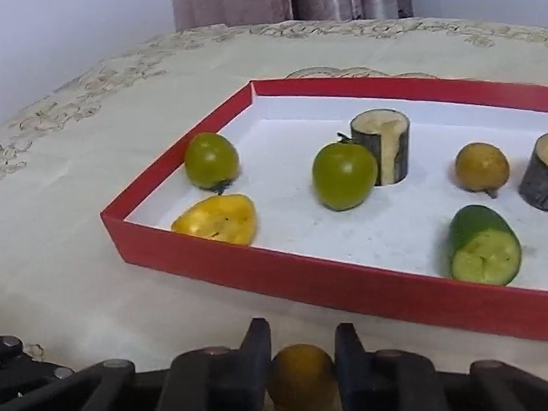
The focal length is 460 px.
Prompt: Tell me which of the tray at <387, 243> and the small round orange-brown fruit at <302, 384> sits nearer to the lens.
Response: the small round orange-brown fruit

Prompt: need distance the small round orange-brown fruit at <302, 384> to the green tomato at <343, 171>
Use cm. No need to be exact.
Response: 13 centimetres

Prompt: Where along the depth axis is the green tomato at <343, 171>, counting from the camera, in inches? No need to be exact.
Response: 9 inches

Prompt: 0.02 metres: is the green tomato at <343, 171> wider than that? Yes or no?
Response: yes

